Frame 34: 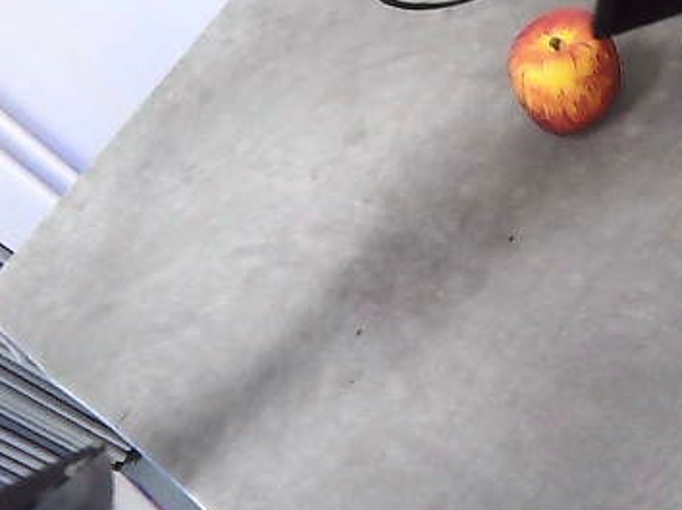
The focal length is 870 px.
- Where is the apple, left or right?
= right
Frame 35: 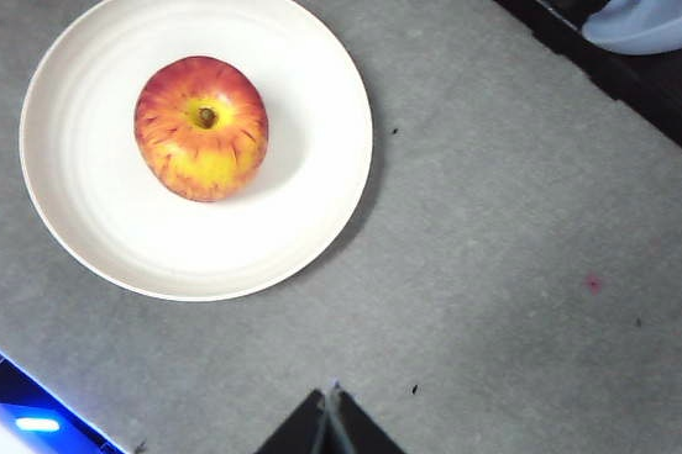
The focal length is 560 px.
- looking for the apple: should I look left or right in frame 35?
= left
